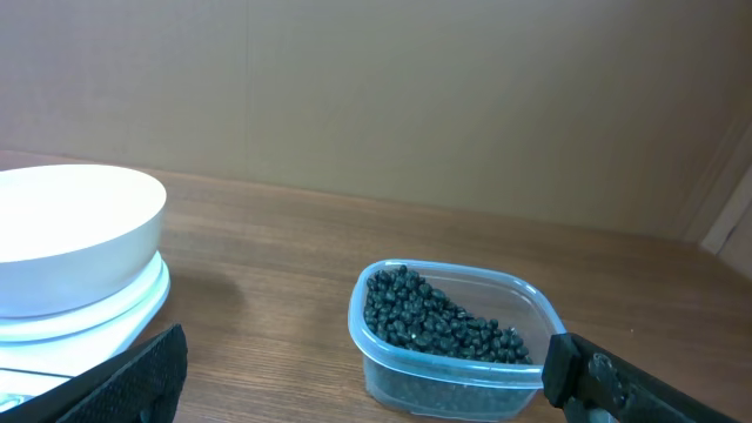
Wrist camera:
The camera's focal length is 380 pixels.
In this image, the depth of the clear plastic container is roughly 10.1 inches.
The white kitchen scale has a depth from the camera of 10.4 inches.
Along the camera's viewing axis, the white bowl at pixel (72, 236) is 14.1 inches out.
